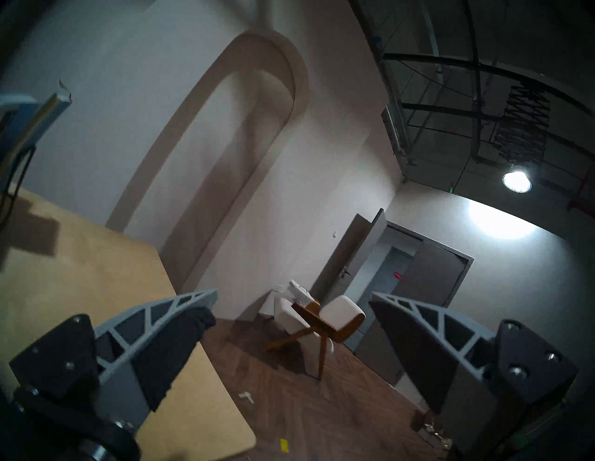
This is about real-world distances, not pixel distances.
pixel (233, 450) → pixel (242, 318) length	85.4 in
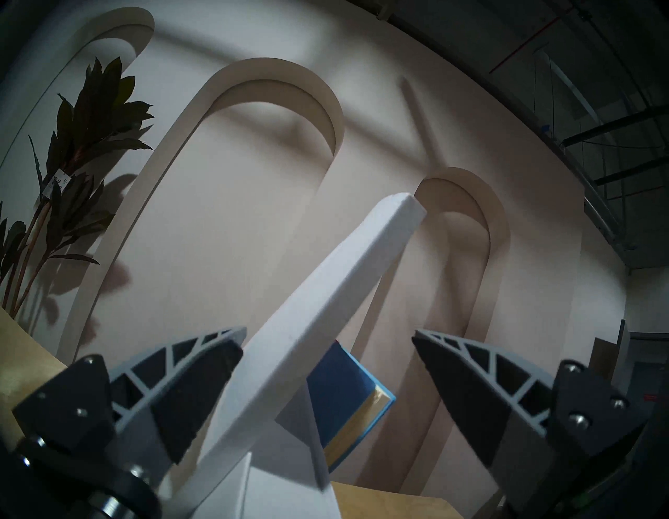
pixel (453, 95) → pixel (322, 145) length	39.8 in
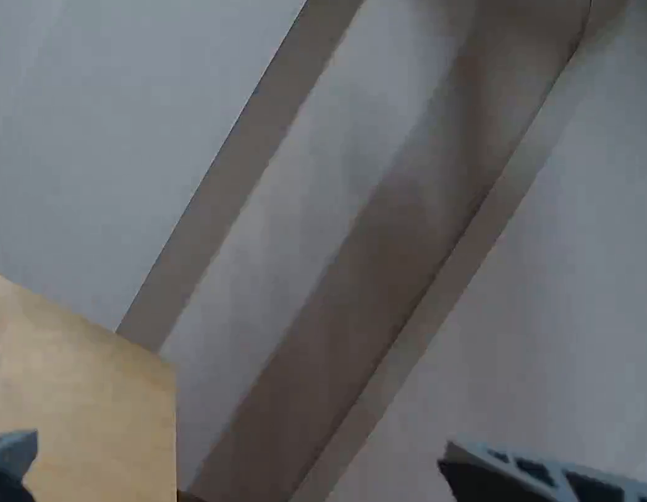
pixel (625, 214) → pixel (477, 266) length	19.1 in
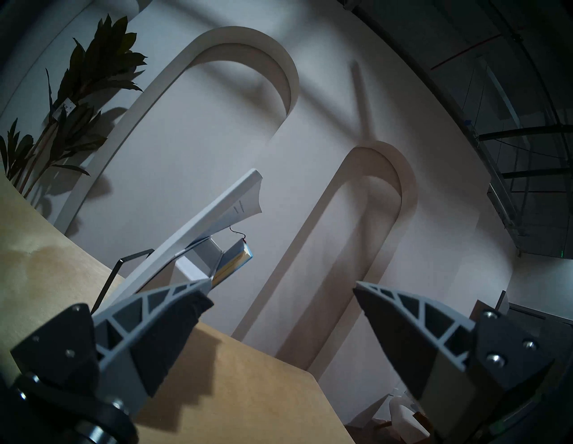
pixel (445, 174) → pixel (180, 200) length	88.1 in
